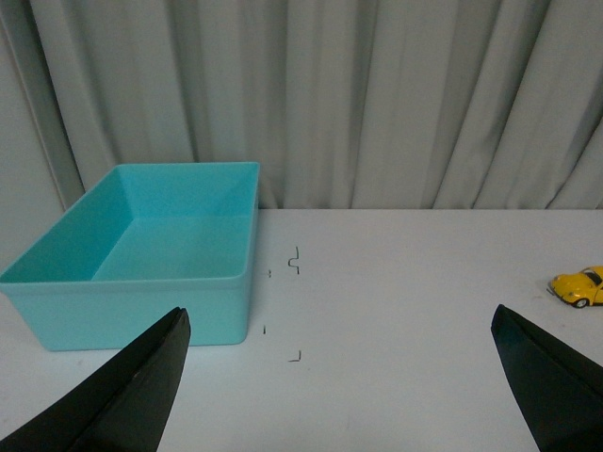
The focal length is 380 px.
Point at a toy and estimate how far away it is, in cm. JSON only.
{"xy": [578, 289], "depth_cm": 46.5}
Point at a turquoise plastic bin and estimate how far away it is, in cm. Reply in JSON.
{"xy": [107, 268], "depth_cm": 55.0}
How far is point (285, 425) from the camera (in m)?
0.343
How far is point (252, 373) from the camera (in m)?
0.390
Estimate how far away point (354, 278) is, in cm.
54.8
